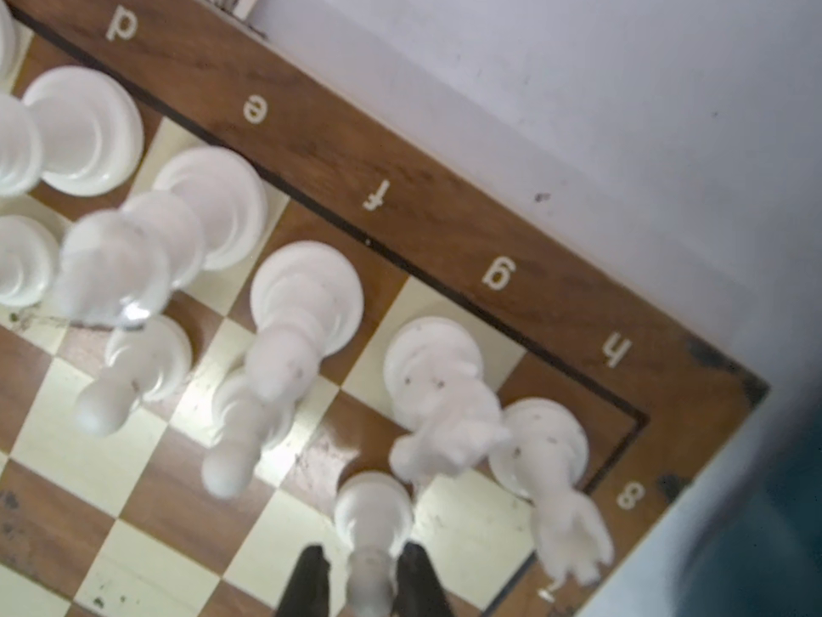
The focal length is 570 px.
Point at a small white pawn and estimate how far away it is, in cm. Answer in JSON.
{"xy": [373, 515], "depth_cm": 10.3}
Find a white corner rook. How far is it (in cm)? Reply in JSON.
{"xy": [543, 445], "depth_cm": 9.9}
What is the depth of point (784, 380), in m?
0.120
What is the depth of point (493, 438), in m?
0.078
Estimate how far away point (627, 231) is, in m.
0.115
